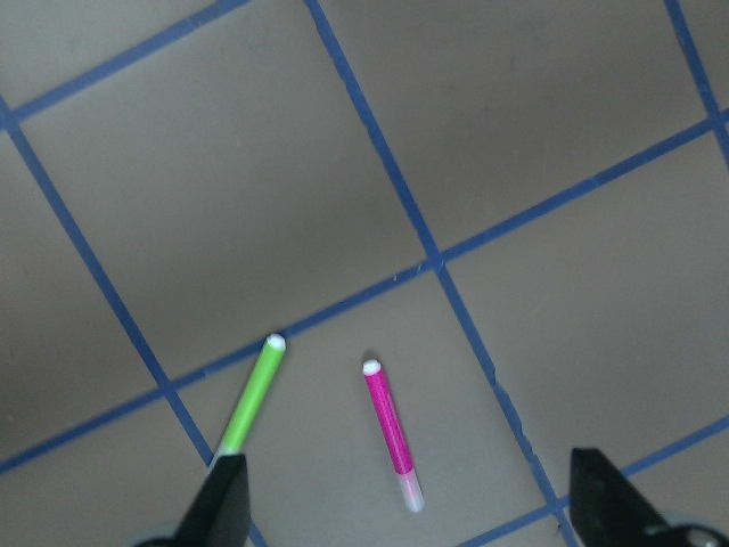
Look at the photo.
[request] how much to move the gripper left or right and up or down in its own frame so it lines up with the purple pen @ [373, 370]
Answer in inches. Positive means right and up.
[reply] (-0.3, -1.9)
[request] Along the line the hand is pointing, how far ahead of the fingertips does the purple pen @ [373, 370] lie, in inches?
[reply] 10.1
